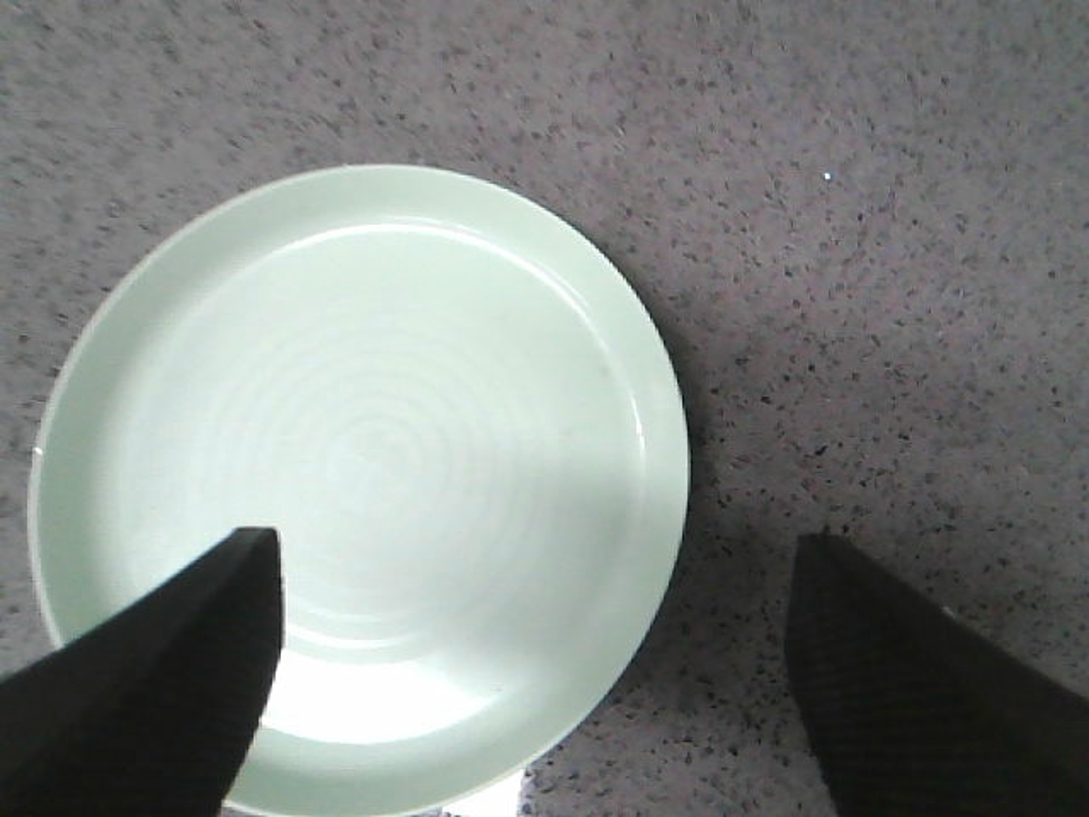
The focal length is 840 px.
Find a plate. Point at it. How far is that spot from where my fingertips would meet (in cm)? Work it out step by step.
Where the fingertips would meet: pixel (545, 587), depth ~ 12.0 cm
Plate: pixel (359, 479), depth ~ 26.3 cm
Ahead = object depth - fingertip depth = 26.3 - 12.0 = 14.3 cm
Right of the fingertips ~ -5.8 cm
Down from the fingertips ~ 0.2 cm
Distance = sqrt(ahead**2 + right**2 + down**2) = sqrt(14.3**2 + (-5.8)**2 + 0.2**2) = 15.4 cm
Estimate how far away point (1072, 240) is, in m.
0.286
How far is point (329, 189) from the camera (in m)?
0.274
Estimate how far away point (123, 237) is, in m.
0.279
